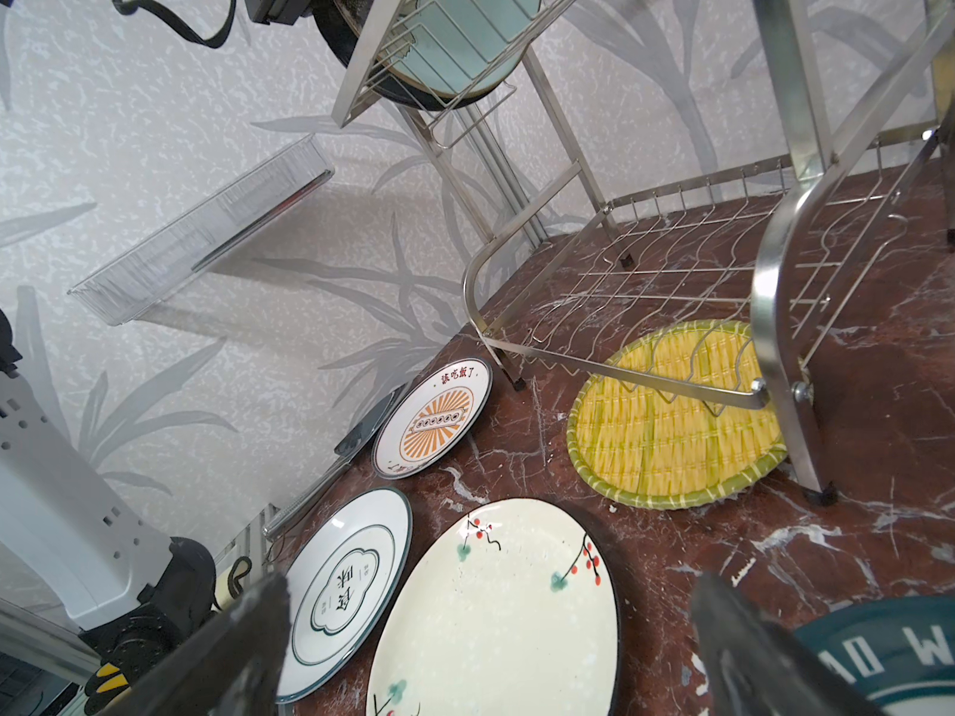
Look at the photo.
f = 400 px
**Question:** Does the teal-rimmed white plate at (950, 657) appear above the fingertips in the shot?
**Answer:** No.

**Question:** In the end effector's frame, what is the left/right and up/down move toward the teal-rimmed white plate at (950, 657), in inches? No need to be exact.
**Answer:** It's 7 inches to the right and 3 inches down.

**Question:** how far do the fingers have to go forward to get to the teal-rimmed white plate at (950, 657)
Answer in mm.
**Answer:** The teal-rimmed white plate at (950, 657): 28 millimetres.

